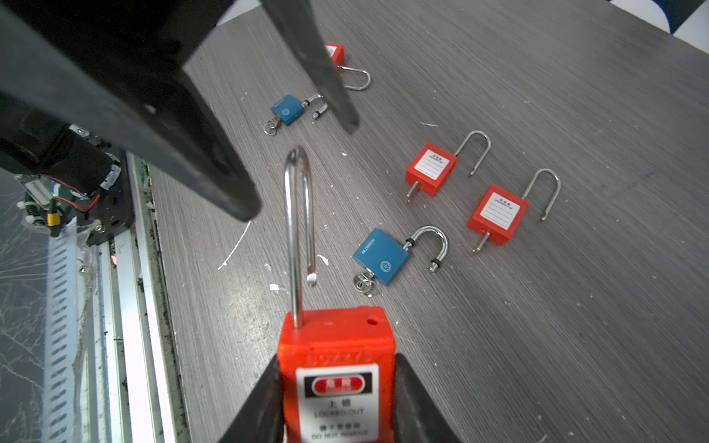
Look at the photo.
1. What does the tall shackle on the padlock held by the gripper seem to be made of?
Shiny metal.
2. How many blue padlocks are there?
Two blue padlocks.
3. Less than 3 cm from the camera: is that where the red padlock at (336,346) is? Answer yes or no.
no
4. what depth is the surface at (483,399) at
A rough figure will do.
The camera is 21 cm from the surface at (483,399).
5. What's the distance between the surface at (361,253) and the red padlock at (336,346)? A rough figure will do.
I'd say 18 cm.
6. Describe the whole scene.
A dark gripper is holding a red padlock with a white label up close to the camera. Behind it, more red padlocks and some blue ones lie open on a grey wood-grain surface. Pale rails and some dark equipment with wires can be seen along the left side.
